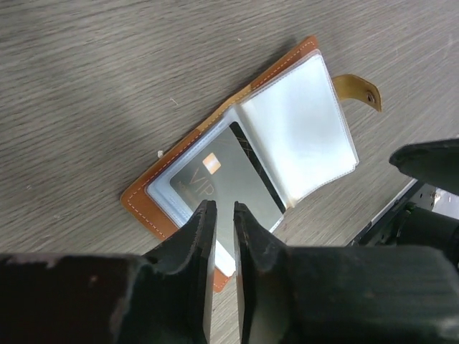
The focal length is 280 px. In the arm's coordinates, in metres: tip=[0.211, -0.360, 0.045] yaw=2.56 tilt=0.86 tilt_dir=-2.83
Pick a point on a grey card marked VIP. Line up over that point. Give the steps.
Grey card marked VIP: pixel (228, 168)
Going straight down, the gripper lands at: (204, 198)
Offset right in the picture ≈ 0.016 m
Offset up in the picture ≈ 0.015 m
Picture right, in the arm's axes = (cos(yaw), sin(yaw)) = (cos(2.56), sin(2.56)) = (-0.836, 0.549)
Picture up, in the arm's axes = (-sin(yaw), cos(yaw)) = (-0.549, -0.836)
Move = offset right · picture right + offset up · picture up = 0.016 · (-0.836, 0.549) + 0.015 · (-0.549, -0.836) = (-0.022, -0.004) m
Target = tip + move = (0.211, -0.360) + (-0.022, -0.004) = (0.189, -0.364) m
Length of the move = √((-0.022)² + (-0.004)²) = 0.022 m
Lined up already (within 0.02 m)? 0.022 ≥ 0.02, so no
